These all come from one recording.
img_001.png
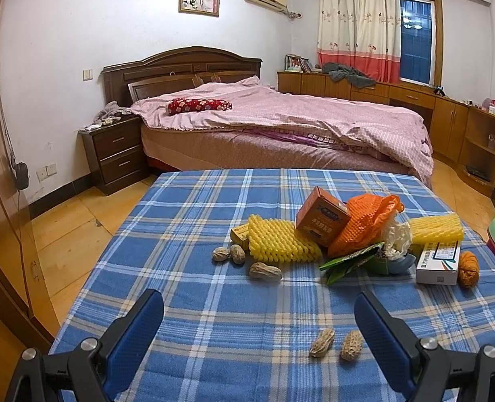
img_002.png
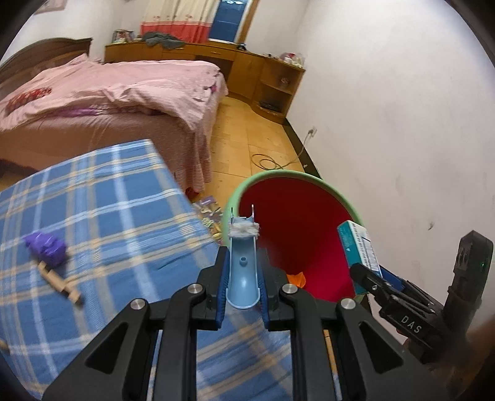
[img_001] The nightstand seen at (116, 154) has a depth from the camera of 165.0cm.
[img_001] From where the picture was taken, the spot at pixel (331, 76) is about 297.1cm away.
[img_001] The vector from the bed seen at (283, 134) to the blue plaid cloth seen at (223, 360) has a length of 104.9cm.
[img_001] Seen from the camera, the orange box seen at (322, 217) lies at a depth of 25.8cm.
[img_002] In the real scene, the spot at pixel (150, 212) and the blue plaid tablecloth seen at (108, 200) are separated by 6.9cm, point to point.
